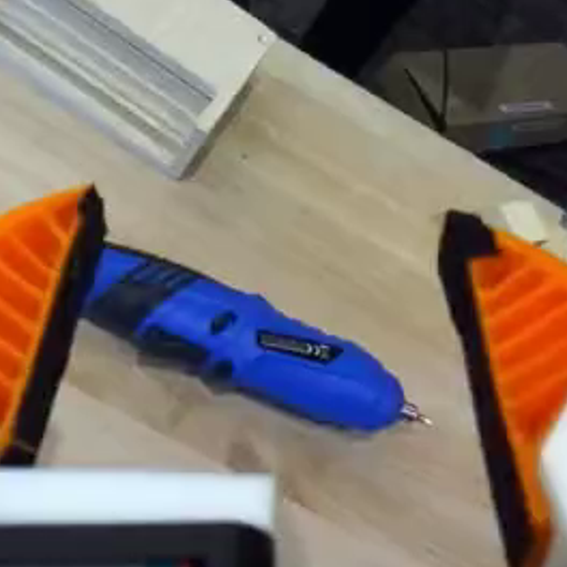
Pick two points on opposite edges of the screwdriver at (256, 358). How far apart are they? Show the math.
Physical size ≈ 4.6 cm
Opposite edges: (244, 392), (276, 310)
Size in pixels = √((276 − 244)² + (392 − 310)²) = 88 px
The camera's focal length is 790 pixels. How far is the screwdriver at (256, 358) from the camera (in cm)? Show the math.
Depth = focal length × physical size / size in pixels = 790 × 4.6 / 88 = 41.3 cm
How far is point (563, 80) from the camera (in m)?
2.143
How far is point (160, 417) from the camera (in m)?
0.412
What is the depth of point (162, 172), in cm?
49.3
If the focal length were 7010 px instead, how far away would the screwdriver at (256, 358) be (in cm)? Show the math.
Depth = focal length × physical size / size in pixels = 7010 × 4.6 / 88 = 366.4 cm
